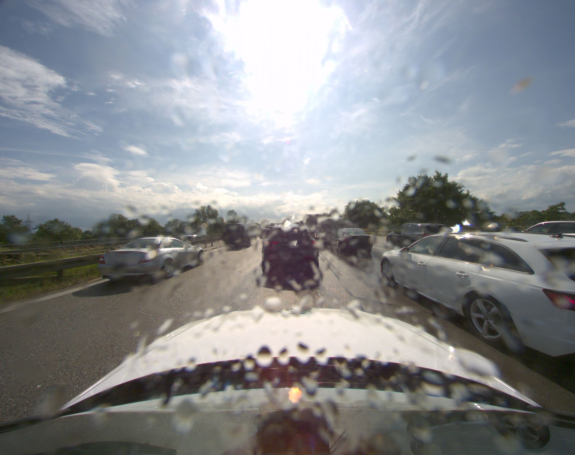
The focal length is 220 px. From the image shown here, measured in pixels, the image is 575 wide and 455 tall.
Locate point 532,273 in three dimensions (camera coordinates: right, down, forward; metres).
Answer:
(2.69, 0.52, 2.40)

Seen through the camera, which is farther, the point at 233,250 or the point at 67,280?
the point at 233,250

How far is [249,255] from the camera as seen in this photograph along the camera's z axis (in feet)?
39.4

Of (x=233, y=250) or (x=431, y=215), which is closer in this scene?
(x=233, y=250)

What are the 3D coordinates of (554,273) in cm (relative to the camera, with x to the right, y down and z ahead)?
(274, 49, 224)

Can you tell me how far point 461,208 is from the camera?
28.3m

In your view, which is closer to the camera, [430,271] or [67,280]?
[430,271]

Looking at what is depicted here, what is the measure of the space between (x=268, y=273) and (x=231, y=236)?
1121cm

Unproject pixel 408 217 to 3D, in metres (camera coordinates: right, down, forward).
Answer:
(18.83, -1.38, 34.57)

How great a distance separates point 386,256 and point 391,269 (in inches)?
13.3

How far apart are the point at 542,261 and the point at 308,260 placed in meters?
4.65

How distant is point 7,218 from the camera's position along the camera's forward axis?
155ft

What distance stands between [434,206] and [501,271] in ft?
108

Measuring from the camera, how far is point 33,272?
548 centimetres

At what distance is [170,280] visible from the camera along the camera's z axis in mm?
6464

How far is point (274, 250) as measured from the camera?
21.3 ft

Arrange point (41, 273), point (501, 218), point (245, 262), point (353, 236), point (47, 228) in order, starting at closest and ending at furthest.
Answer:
point (41, 273)
point (245, 262)
point (353, 236)
point (501, 218)
point (47, 228)

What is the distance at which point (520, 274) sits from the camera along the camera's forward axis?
251cm

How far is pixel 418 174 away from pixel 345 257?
93.6 feet

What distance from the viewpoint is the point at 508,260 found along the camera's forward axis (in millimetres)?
2707

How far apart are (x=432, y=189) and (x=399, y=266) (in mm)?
28852

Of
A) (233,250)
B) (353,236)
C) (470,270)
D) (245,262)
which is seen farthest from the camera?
(233,250)

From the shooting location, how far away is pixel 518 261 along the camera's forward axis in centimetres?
264
